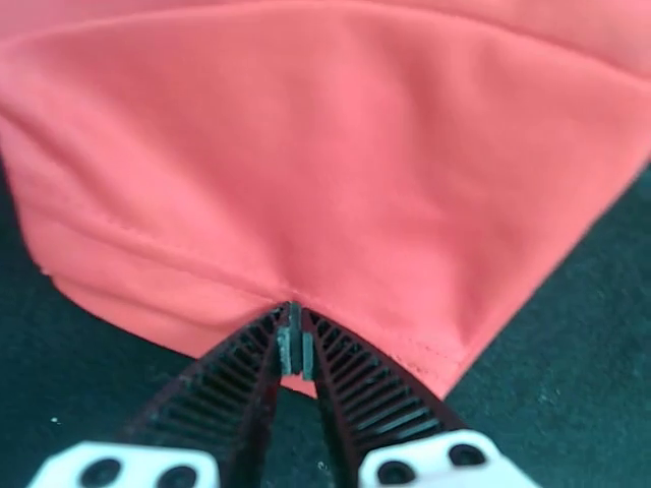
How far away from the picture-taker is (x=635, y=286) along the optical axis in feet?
0.444

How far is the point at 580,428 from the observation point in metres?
0.153

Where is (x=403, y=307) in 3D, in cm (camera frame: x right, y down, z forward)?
(2.4, 2.0, 13.3)

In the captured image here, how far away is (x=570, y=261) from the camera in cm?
13.2

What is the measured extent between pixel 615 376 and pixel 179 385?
13.3 cm

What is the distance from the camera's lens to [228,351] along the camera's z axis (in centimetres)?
10.6

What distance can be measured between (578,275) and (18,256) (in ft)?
0.526

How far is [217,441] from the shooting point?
0.270 ft

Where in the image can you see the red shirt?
[326,154]

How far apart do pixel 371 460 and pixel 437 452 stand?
11 millimetres

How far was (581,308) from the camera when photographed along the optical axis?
5.43 inches

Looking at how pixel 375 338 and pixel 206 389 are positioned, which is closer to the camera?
pixel 206 389

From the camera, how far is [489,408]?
0.494ft

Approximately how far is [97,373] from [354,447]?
0.100 metres

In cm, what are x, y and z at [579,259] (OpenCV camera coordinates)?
(7.3, 0.6, 13.2)

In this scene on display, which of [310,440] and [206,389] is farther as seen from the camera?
[310,440]

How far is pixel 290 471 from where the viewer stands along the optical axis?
0.161m
